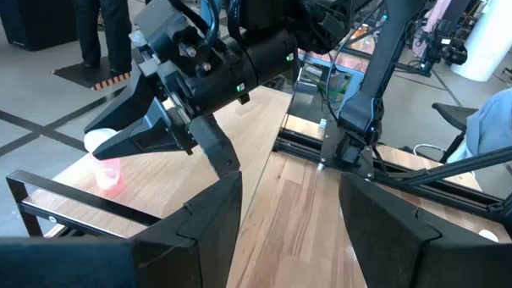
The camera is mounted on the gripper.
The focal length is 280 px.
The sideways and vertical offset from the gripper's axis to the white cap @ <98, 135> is 168 mm to the left and 28 mm down.
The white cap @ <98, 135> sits 218 mm from the gripper's fingertips.
